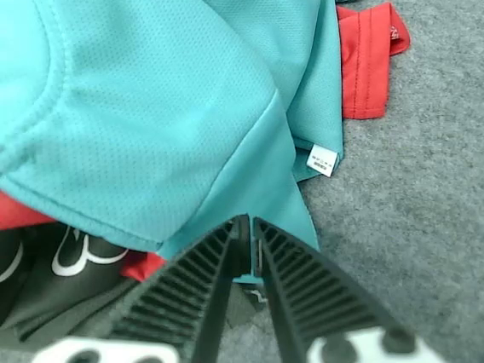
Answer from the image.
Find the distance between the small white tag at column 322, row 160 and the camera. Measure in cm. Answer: 19.3 cm
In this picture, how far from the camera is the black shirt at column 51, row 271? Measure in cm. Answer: 14.0 cm
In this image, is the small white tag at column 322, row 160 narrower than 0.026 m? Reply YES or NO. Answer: YES
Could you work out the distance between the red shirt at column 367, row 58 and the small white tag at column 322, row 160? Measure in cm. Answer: 6.4 cm
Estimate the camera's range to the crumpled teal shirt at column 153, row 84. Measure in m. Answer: 0.120 m
